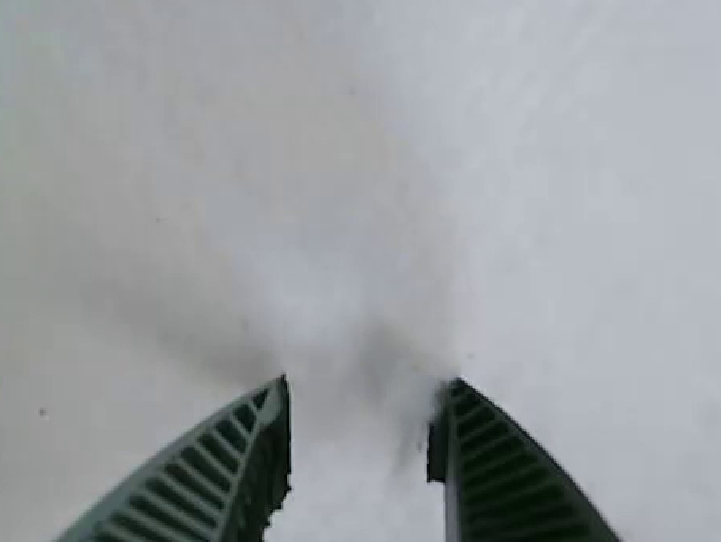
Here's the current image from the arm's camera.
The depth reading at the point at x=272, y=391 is 0.123 m.
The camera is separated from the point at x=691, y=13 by 0.123 m.
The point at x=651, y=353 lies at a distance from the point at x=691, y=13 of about 0.061 m.
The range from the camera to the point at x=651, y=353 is 0.140 m.
